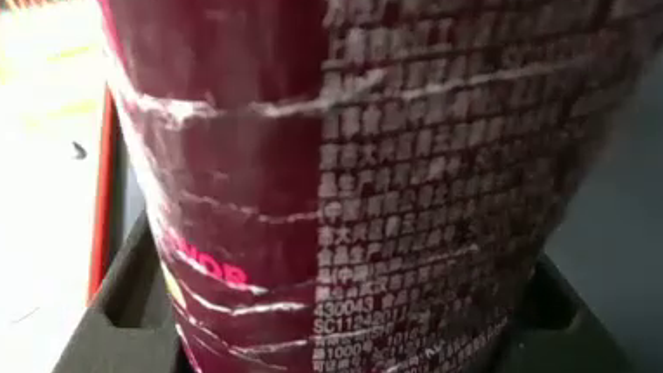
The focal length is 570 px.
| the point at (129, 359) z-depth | 3 in |
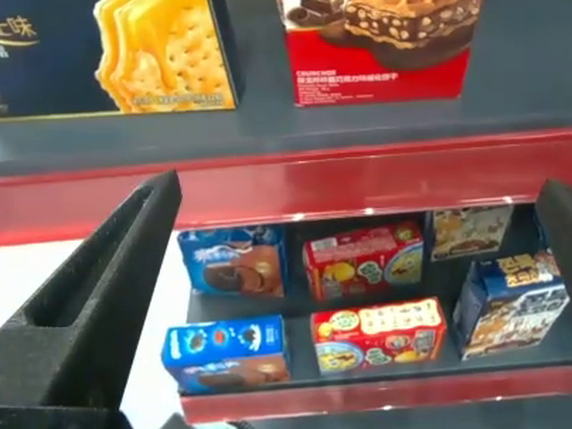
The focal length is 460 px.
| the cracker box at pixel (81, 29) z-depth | 9 in |
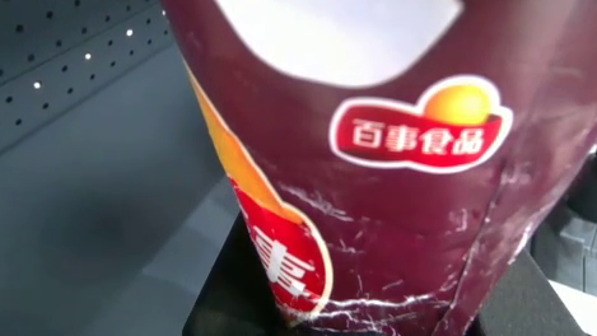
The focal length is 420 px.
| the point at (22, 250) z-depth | 12 in |
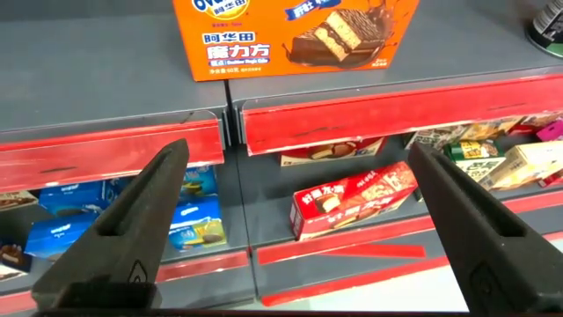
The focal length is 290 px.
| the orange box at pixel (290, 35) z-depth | 9 in |
